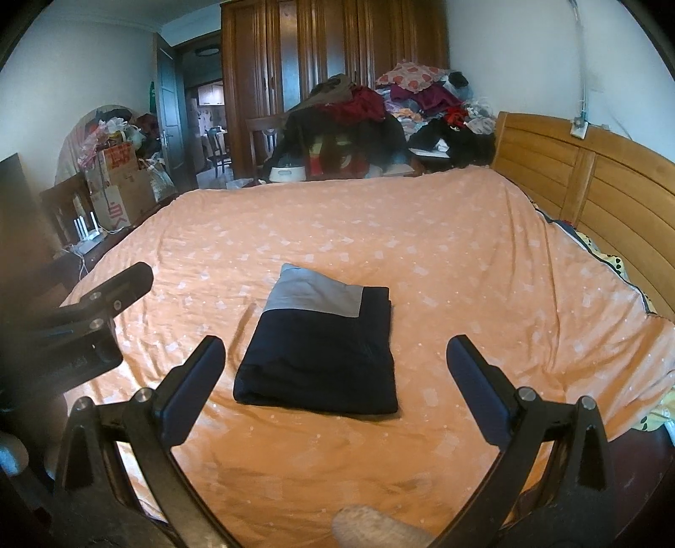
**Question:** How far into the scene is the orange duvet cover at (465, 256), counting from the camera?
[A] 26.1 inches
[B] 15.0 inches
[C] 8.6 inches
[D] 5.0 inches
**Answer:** A

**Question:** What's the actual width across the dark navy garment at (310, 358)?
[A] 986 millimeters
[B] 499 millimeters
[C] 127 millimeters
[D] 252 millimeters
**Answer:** D

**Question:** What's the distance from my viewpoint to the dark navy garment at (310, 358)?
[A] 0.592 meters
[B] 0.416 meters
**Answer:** B

